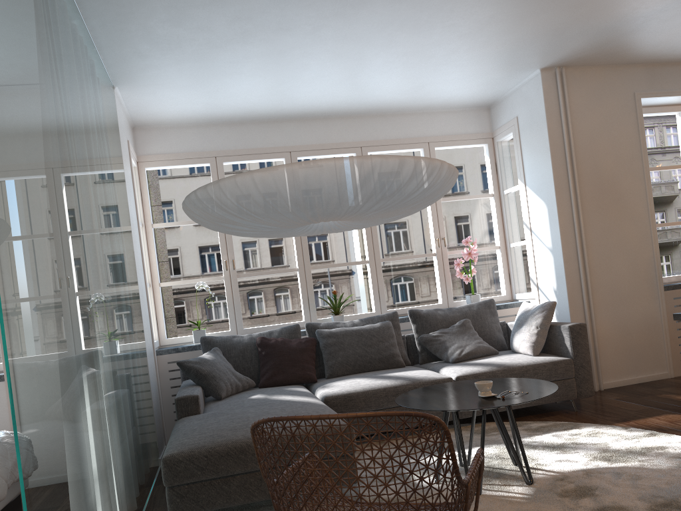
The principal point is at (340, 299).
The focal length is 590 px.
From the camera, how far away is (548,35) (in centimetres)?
433

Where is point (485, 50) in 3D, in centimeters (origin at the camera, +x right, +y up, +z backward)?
(110, 189, -446)

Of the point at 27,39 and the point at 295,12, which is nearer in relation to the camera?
the point at 27,39

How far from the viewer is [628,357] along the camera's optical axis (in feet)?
16.8

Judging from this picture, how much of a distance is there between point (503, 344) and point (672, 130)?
191 ft

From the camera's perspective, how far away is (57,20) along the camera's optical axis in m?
2.61

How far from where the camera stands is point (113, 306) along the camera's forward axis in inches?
124

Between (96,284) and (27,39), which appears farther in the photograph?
(96,284)

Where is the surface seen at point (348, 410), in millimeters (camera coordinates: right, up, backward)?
(57, -754, -4015)

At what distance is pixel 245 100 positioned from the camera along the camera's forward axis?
16.1 ft

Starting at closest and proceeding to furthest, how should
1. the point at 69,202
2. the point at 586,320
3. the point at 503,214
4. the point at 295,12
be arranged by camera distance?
the point at 69,202 < the point at 295,12 < the point at 586,320 < the point at 503,214

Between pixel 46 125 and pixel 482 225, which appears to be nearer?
pixel 46 125

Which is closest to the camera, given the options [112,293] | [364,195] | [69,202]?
[69,202]

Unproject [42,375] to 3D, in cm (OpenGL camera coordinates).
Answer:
(-90, -23, -177)

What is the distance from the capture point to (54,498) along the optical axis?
5.70 ft

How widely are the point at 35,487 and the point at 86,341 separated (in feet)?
3.01

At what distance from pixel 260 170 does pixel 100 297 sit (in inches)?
40.0

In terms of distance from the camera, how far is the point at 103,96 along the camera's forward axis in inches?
146

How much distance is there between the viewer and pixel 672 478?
2.81 m

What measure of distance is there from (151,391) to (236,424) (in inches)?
54.3

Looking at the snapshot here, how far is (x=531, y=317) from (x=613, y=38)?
223 cm

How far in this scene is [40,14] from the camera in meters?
2.30

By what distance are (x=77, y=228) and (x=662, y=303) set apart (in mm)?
4801
